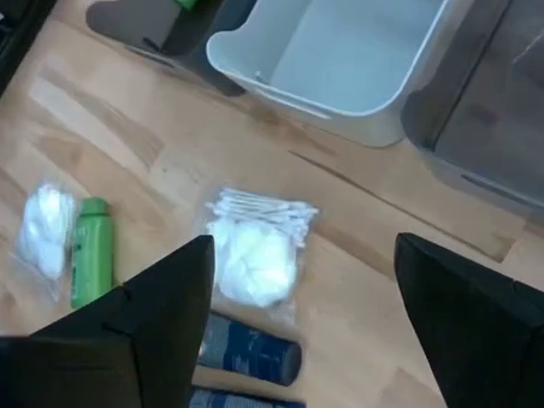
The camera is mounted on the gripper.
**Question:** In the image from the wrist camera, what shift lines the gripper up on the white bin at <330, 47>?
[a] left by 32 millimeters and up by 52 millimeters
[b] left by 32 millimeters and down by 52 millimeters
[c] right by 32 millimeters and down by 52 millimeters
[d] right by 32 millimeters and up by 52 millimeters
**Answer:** d

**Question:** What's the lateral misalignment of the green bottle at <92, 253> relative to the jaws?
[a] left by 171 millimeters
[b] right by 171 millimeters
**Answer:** a

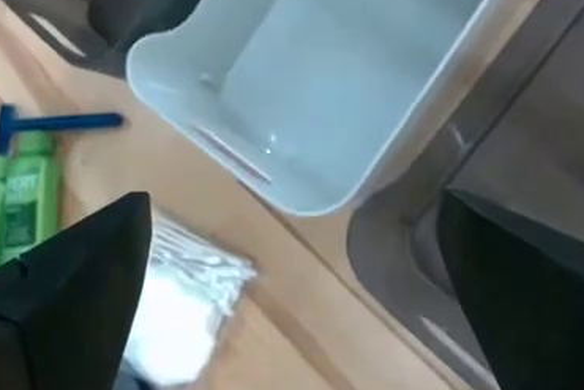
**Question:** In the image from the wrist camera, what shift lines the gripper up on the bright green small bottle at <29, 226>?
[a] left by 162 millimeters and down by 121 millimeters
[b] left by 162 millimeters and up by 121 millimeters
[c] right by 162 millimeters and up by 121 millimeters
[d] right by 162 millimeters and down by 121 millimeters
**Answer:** a

